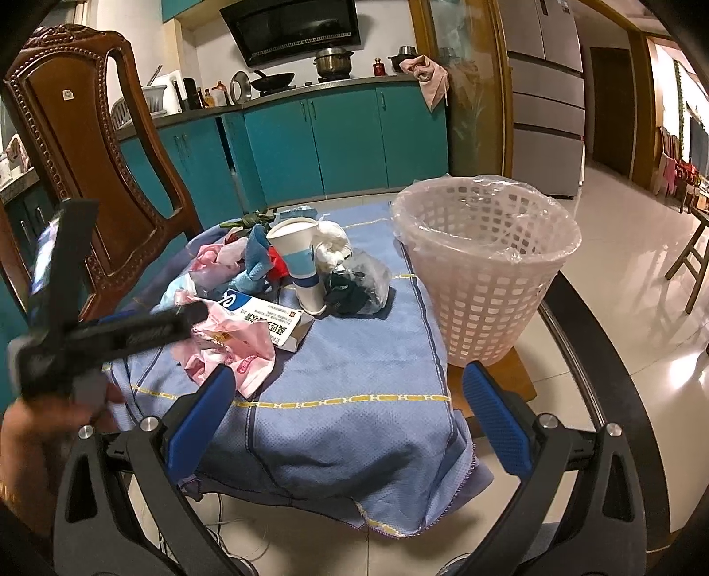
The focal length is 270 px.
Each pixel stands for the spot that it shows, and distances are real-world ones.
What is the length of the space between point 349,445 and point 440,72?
5.770 feet

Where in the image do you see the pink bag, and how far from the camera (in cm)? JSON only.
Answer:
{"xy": [234, 349], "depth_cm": 23.0}

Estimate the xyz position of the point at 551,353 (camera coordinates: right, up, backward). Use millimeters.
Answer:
(586, -192, -624)

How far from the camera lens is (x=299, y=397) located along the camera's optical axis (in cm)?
21.2

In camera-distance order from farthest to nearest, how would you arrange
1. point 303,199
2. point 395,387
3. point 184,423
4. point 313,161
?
point 303,199 > point 313,161 > point 395,387 > point 184,423

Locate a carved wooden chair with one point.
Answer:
[89,146]

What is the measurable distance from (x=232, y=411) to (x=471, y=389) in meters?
0.198

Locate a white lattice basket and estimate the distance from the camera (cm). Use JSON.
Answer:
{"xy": [482, 275], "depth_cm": 28.0}

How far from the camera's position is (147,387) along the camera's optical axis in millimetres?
231

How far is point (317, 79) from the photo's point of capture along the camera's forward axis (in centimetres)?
154.5

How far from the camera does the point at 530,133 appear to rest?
1.217 m

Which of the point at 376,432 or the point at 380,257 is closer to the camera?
the point at 376,432

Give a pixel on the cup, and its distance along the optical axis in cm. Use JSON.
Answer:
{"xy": [301, 265], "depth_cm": 25.6}

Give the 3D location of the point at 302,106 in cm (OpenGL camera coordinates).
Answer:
(-29.3, 109.5, -136.6)

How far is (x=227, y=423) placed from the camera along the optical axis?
0.198 metres

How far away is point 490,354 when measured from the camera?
1.268 ft

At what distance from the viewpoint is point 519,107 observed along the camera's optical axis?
1.129 meters

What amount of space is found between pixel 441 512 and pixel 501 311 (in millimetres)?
247

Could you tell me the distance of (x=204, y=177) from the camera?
1.042m

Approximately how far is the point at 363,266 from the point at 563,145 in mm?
1935

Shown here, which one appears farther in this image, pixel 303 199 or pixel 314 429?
pixel 303 199
